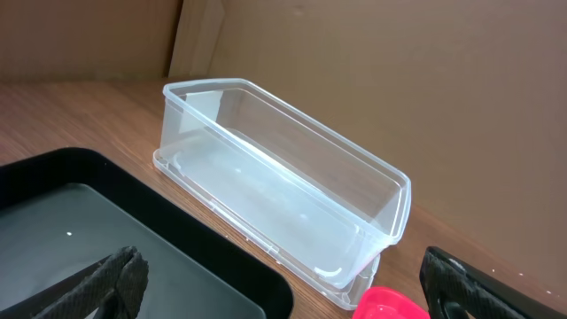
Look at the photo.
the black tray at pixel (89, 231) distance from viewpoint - 0.263m
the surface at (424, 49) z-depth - 0.506m
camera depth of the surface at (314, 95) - 0.623m
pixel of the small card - not in the image
